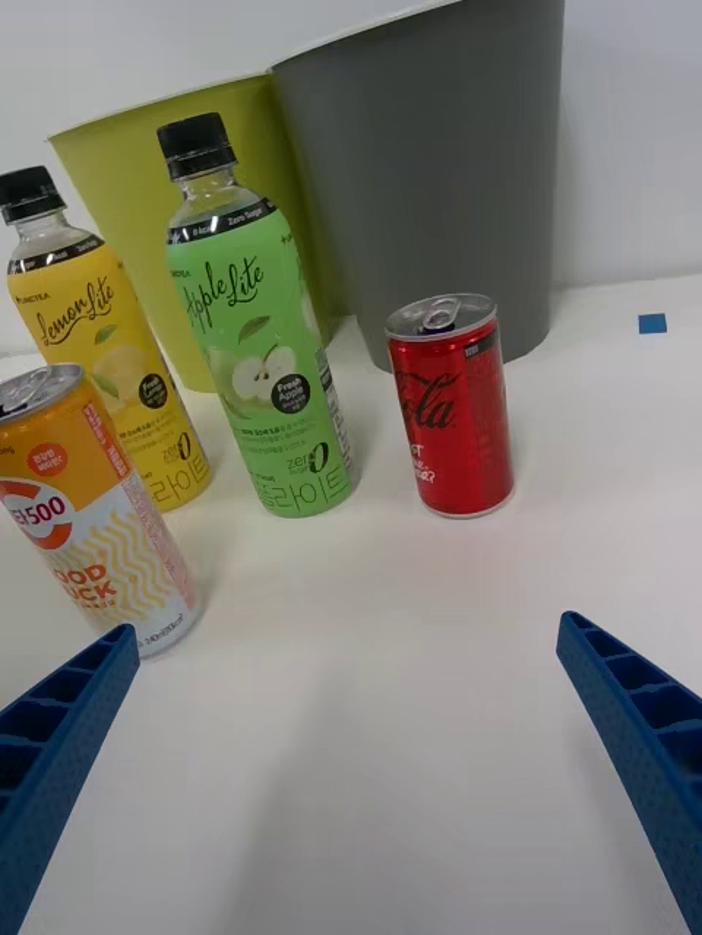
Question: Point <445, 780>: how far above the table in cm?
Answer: about 0.0 cm

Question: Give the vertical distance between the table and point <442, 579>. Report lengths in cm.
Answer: about 0.0 cm

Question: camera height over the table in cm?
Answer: about 19.8 cm

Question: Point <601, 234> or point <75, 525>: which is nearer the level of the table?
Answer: point <601, 234>

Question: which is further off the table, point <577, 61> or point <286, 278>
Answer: point <577, 61>

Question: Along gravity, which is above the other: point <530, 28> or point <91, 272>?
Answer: point <530, 28>

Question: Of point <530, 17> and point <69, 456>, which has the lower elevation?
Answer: point <69, 456>

